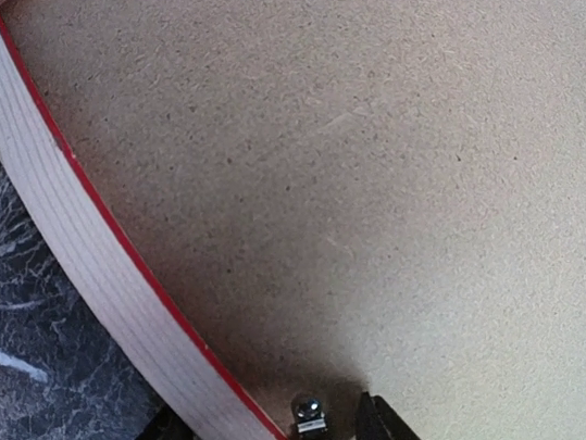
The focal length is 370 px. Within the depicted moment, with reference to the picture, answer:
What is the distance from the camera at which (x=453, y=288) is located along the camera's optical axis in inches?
4.19

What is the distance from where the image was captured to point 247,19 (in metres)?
0.10

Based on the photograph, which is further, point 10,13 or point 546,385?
point 546,385

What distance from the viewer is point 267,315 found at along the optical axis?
0.330 ft

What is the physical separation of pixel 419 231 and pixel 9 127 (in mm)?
123

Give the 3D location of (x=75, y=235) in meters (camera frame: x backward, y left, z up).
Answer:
(-0.088, 0.058, -0.004)

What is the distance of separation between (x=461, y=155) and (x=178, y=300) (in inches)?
3.65

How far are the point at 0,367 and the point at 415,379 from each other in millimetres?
134

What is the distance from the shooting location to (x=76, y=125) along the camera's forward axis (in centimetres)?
9.1

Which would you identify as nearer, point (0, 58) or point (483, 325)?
point (0, 58)

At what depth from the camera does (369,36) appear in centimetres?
10.0

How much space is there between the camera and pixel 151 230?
0.10 metres

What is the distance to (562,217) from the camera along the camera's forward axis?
112 mm

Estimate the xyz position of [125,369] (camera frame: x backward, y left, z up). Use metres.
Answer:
(-0.095, 0.048, -0.044)

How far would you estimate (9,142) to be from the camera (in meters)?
0.08

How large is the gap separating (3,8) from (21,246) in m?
0.08

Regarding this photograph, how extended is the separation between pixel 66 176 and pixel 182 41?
0.05 meters

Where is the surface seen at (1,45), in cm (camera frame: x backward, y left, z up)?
(-7.9, 8.7, 5.4)

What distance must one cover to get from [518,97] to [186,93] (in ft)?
0.35

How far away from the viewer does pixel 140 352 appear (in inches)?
3.54

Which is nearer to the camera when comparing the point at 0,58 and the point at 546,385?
the point at 0,58
